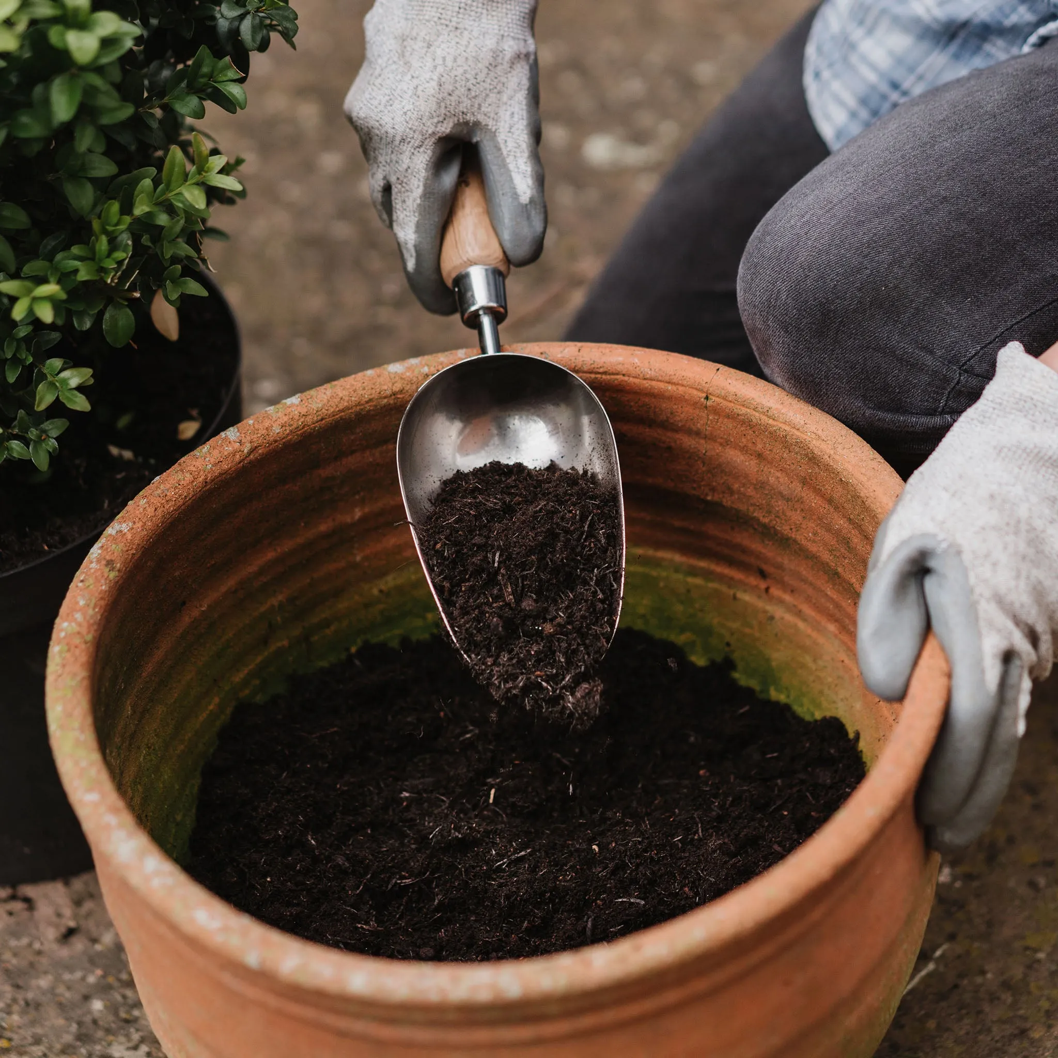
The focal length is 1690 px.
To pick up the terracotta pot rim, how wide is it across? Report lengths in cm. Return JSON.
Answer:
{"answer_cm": 32.6}
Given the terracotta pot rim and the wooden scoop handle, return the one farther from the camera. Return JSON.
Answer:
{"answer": "wooden scoop handle"}
